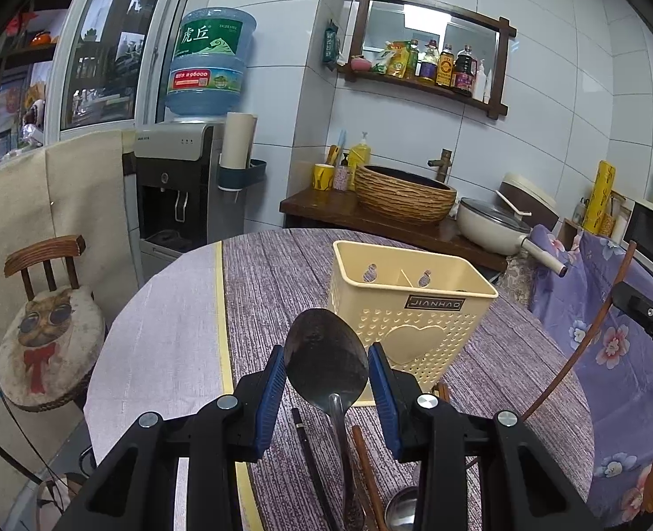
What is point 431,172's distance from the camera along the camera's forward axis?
3.686 ft

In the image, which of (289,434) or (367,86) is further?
(367,86)

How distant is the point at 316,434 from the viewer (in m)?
0.222

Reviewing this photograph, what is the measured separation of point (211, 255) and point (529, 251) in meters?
0.868

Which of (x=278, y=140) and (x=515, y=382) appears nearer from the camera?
(x=515, y=382)

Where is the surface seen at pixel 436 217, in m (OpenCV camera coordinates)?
(0.369, -0.166, 0.855)

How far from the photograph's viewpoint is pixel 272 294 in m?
0.411

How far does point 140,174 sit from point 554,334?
4.865 feet

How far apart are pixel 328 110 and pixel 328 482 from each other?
4.136 ft

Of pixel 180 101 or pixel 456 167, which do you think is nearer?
pixel 180 101

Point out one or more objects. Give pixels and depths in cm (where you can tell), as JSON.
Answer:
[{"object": "metal spoon", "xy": [325, 352], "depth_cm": 10.6}, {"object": "dark chopstick", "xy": [312, 463], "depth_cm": 19.0}, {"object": "cat-cushion chair", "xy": [47, 334]}, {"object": "water dispenser", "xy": [180, 187]}, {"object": "cream perforated utensil caddy", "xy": [411, 325], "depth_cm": 20.4}]

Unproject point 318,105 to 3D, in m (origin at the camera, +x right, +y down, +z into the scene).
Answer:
(-0.033, -0.632, 0.948)

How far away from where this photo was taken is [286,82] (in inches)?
29.90

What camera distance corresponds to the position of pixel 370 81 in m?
1.021

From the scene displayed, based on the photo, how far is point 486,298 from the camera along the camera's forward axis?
19.8 cm

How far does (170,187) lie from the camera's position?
2.346 feet

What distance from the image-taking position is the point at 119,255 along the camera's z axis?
76.2 cm

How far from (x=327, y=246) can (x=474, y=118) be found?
97.9 cm
